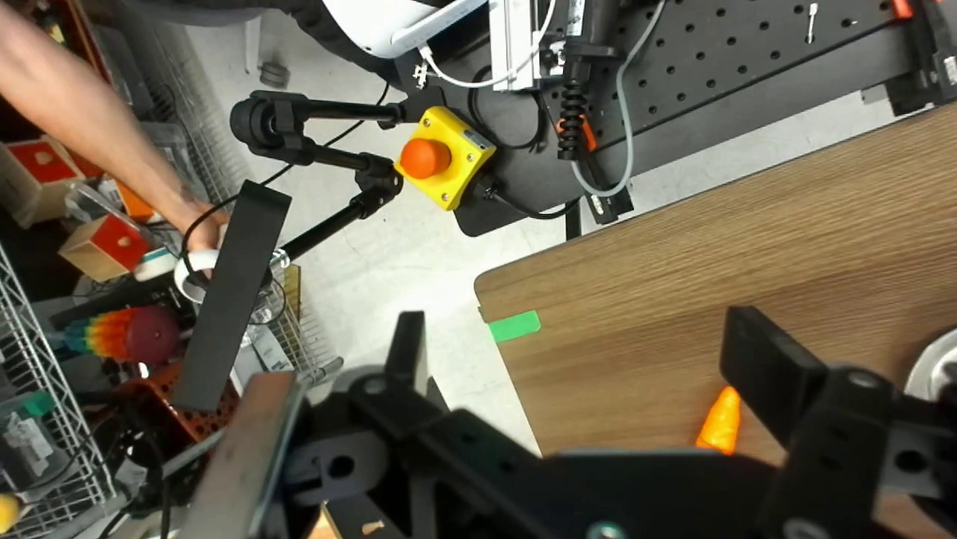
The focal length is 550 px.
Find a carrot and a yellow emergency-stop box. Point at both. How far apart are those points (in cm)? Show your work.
Carrot: at (721, 425), depth ≈ 53.4 cm
Yellow emergency-stop box: at (445, 158), depth ≈ 51.8 cm
Difference across the image ≈ 37.1 cm
Depth difference = 53.4 − 51.8 = 1.6 cm
Straight-line distance = √(difference across the image² + depth difference²) = √(37.1² + 1.6²) = 37.1 cm
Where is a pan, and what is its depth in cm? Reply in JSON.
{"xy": [930, 371], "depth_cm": 47.0}
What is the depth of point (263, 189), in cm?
36.1
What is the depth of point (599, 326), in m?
0.588
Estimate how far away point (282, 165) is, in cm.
158.5
